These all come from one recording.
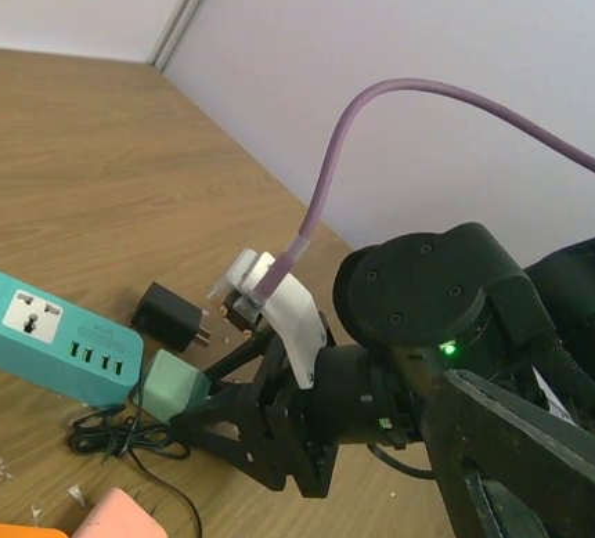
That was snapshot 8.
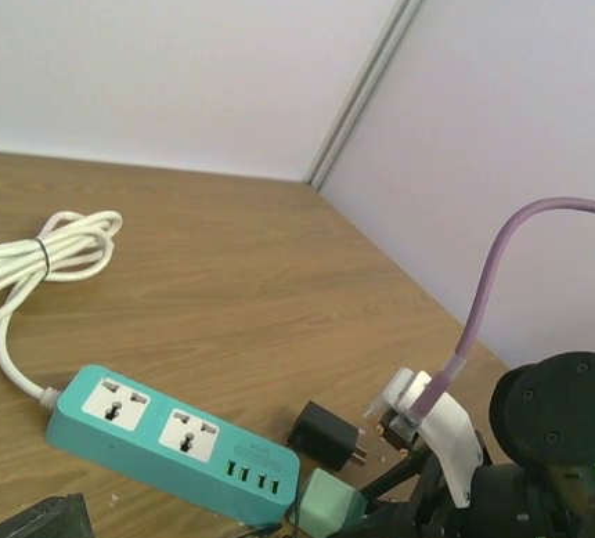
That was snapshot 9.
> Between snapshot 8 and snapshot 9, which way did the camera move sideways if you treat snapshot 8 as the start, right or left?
left
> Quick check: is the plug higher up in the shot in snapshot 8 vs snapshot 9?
yes
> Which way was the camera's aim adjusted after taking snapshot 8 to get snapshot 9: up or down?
up
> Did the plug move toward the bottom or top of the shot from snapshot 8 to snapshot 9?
bottom
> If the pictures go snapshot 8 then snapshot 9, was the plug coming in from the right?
no
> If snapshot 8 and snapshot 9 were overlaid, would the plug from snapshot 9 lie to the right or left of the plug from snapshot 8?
right
